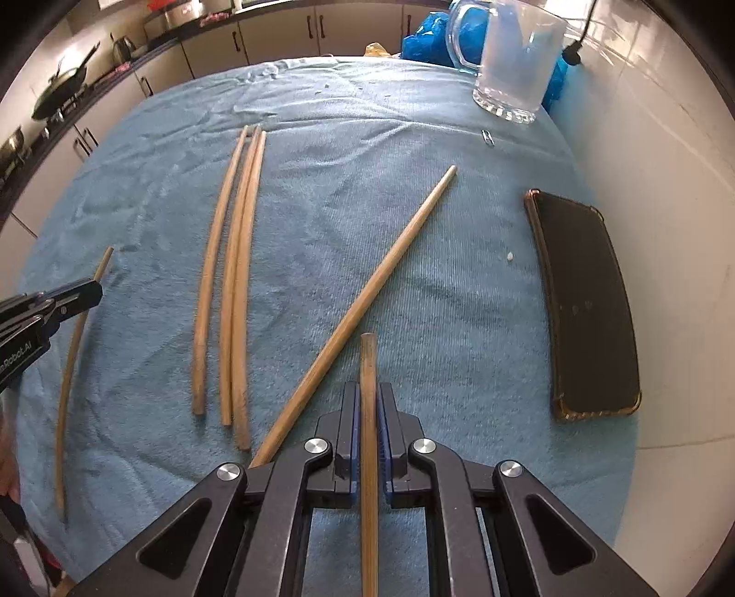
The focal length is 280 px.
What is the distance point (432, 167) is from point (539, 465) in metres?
0.206

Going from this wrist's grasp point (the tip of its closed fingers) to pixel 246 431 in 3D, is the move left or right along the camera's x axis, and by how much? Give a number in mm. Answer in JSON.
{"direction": "left", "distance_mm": 57}

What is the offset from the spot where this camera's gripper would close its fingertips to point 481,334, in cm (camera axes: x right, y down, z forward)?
(6.2, -2.7, 1.1)

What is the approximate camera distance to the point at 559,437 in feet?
0.385

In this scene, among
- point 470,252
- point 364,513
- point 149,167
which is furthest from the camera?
point 149,167

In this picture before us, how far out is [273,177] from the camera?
0.182 meters

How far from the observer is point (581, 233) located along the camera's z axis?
15.4 centimetres

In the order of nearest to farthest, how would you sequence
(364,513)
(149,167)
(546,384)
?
(364,513) → (546,384) → (149,167)

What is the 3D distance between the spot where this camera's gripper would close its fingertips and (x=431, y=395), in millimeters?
32

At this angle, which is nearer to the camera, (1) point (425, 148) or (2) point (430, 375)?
(2) point (430, 375)

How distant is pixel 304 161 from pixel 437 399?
0.608 ft

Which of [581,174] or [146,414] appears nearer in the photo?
[146,414]

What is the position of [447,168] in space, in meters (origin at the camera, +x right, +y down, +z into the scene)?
(0.064, -0.111, 0.184)

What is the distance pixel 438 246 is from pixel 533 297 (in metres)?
0.067

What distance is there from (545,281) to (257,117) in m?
0.291

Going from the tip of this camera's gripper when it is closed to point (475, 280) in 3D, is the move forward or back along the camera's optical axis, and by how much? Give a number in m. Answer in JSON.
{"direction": "forward", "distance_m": 0.022}

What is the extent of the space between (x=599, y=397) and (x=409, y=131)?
24.2 centimetres

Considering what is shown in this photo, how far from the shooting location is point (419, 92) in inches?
9.19

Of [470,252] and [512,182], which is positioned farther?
[512,182]

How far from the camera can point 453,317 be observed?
0.143 metres

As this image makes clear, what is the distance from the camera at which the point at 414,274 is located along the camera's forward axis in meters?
0.152

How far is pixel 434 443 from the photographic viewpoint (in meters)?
0.079

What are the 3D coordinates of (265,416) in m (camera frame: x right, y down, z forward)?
(-0.047, 0.049, 0.127)

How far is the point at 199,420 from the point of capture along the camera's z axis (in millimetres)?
124

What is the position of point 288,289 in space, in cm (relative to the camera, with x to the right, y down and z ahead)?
(-4.0, -1.5, 14.9)

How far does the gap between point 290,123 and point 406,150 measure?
0.370ft

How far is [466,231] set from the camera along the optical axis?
0.163 m
